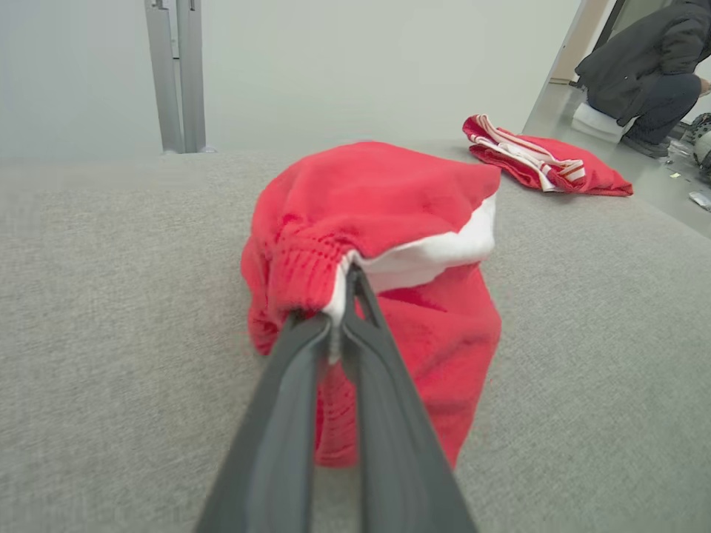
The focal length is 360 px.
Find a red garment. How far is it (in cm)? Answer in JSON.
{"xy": [552, 167], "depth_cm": 41.8}
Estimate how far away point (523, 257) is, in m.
0.309
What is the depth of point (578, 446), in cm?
19.1
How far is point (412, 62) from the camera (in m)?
0.775
